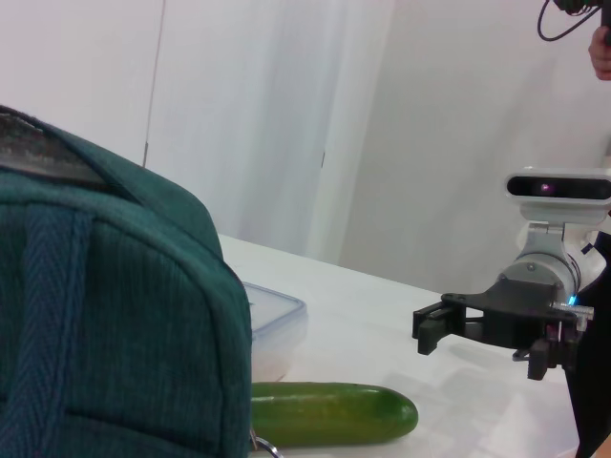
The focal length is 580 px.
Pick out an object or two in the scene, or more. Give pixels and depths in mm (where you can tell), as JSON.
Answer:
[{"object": "cucumber", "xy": [334, 413], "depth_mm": 399}, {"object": "lunch box", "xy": [271, 329]}]

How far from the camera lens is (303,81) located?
1.15m

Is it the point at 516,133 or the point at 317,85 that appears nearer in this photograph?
the point at 317,85

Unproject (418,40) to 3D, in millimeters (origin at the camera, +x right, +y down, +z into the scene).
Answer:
(311, -501, 1530)

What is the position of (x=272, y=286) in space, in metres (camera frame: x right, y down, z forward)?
(-0.035, 0.072, 0.761)

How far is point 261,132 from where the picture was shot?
105.8 centimetres

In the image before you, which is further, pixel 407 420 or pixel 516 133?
pixel 516 133

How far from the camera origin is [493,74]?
1.49 m

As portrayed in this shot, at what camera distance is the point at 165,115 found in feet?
2.59

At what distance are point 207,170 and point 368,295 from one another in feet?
1.08

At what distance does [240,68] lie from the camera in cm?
92.3

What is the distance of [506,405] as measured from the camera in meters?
0.55

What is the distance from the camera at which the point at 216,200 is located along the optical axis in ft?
3.22

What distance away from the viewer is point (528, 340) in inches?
18.48

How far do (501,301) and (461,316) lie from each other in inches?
1.39

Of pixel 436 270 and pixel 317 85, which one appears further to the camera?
pixel 436 270

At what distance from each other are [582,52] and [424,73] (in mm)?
375

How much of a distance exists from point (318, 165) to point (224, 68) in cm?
49.9
